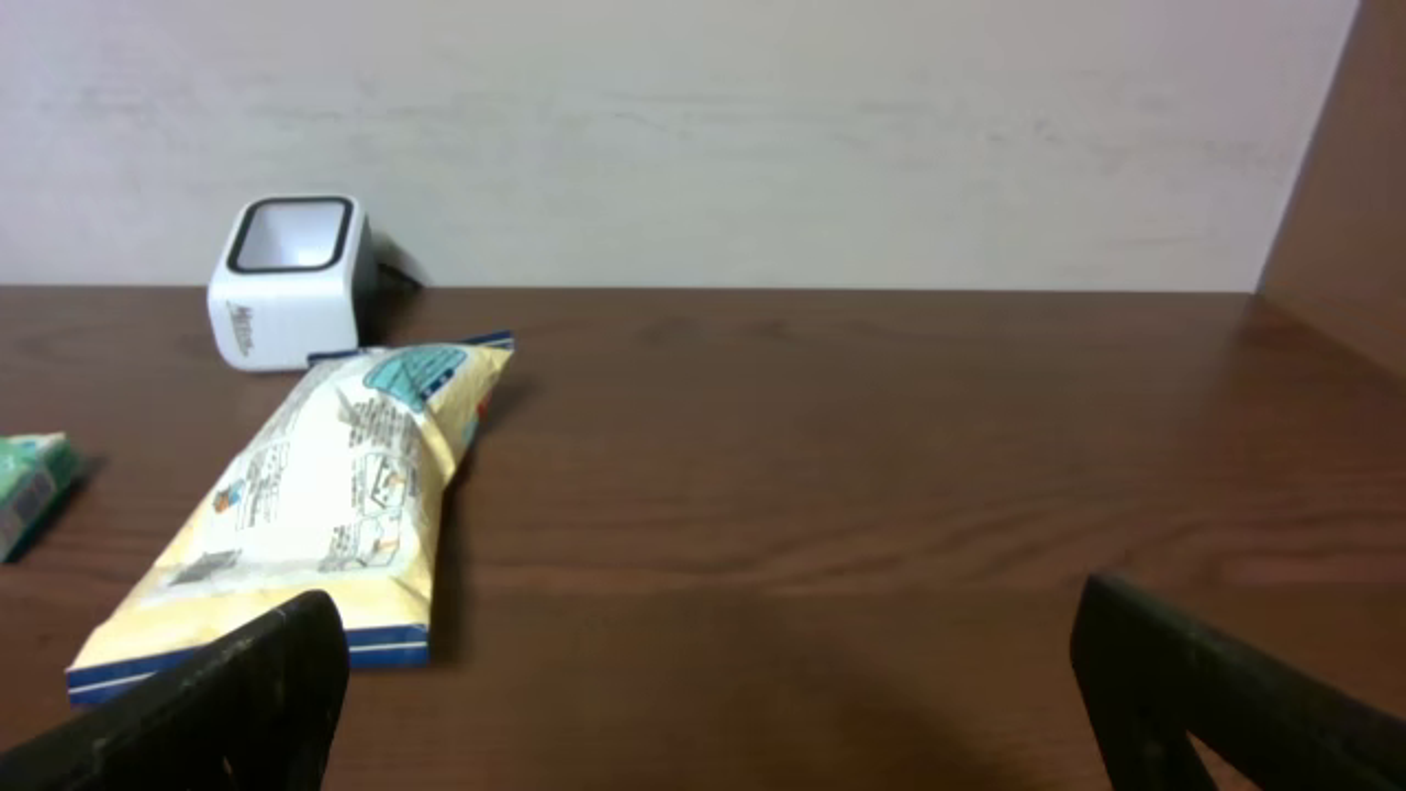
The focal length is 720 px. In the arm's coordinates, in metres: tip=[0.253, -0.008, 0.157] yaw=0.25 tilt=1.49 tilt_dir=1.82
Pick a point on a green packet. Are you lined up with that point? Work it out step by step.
Green packet: at (36, 453)
Going straight down, the gripper lands: below the image
Gap right in the image ≈ -0.322 m
Gap up in the image ≈ 0.221 m
Image right, in the arm's axes = (cos(yaw), sin(yaw)) = (cos(0.25), sin(0.25)) = (0.969, 0.247)
Image up, in the arm's axes = (-sin(yaw), cos(yaw)) = (-0.247, 0.969)
Move = gap right × image right + gap up × image up = -0.322 × (0.969, 0.247) + 0.221 × (-0.247, 0.969) = (-0.367, 0.135) m
Target = tip + move = (0.253, -0.008) + (-0.367, 0.135) = (-0.114, 0.127) m
Distance to move = √((-0.367)² + 0.135²) = 0.391 m
Lined up (within 0.02 m)? 0.391 ≥ 0.02, so no
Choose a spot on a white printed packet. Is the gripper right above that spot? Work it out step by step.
White printed packet: at (315, 517)
Going straight down, the gripper lands: below the image
Gap right in the image ≈ -0.161 m
Gap up in the image ≈ 0.172 m
Image right, in the arm's axes = (cos(yaw), sin(yaw)) = (cos(0.25), sin(0.25)) = (0.969, 0.247)
Image up, in the arm's axes = (-sin(yaw), cos(yaw)) = (-0.247, 0.969)
Move = gap right × image right + gap up × image up = -0.161 × (0.969, 0.247) + 0.172 × (-0.247, 0.969) = (-0.198, 0.127) m
Target = tip + move = (0.253, -0.008) + (-0.198, 0.127) = (0.055, 0.119) m
Distance to move = √((-0.198)² + 0.127²) = 0.235 m
Lined up (within 0.02 m)? 0.235 ≥ 0.02, so no
